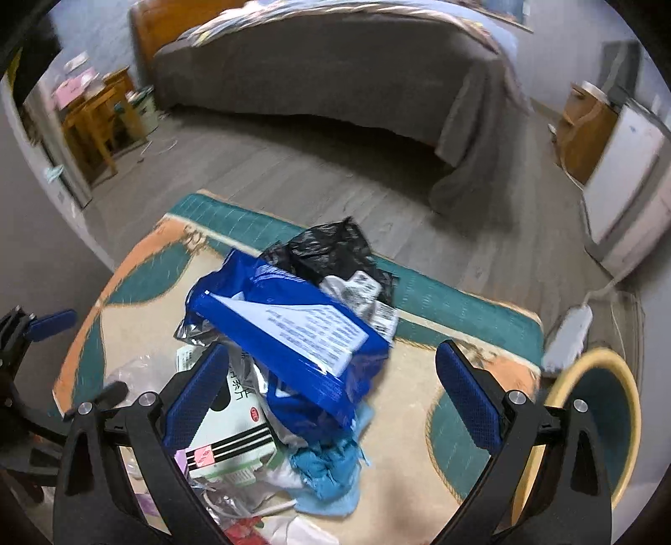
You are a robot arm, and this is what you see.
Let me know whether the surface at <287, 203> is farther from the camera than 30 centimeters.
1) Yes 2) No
1) Yes
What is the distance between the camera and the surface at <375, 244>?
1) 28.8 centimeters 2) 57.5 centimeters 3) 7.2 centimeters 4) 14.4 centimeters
2) 57.5 centimeters
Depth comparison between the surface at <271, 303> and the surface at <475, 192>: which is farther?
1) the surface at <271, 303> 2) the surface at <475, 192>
2) the surface at <475, 192>
